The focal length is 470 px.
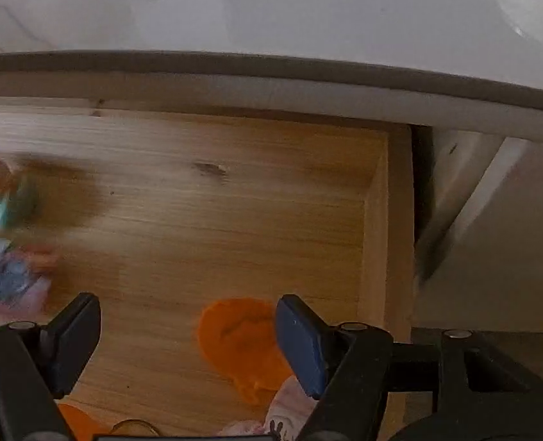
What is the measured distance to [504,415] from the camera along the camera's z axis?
0.209ft

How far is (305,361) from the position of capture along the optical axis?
104 mm

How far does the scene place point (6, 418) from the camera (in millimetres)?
56

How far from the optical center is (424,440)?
0.197 ft

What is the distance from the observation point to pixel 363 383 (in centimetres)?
7.7

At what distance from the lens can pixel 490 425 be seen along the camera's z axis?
0.062m

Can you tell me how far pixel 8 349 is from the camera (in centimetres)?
7.7

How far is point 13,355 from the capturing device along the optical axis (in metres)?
0.075
